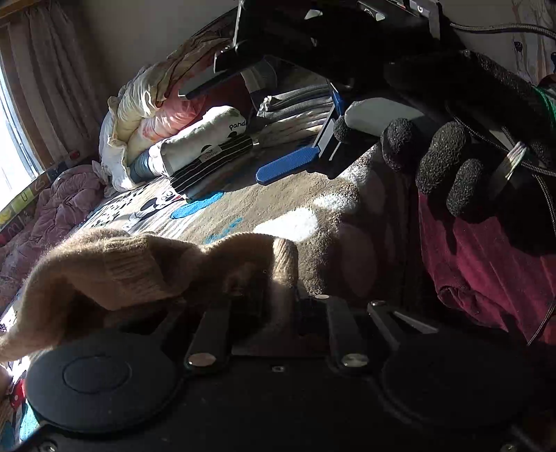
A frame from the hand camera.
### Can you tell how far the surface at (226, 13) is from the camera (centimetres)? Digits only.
94.9

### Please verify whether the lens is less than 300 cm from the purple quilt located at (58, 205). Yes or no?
yes

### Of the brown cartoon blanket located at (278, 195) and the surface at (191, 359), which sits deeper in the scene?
brown cartoon blanket located at (278, 195)

